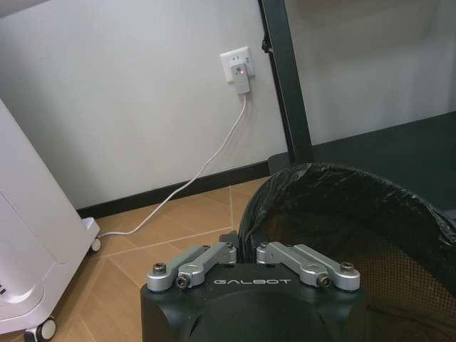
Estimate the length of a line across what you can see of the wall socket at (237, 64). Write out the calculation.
Actual span ≈ 8.7 cm
Edges: (223, 68), (252, 61)
Apparent span = √((252 - 223)² + (68 - 61)²) = 30 px
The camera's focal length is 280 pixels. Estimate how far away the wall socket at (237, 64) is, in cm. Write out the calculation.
Depth = focal length · actual span / apparent span = 280 · 8.7 / 30 = 81.2 cm
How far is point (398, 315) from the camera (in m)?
0.270
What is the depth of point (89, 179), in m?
1.010
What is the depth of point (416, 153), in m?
0.728
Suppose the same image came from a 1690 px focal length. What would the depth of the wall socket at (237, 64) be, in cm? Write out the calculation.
Depth = focal length · actual span / apparent span = 1690 · 8.7 / 30 = 490.1 cm
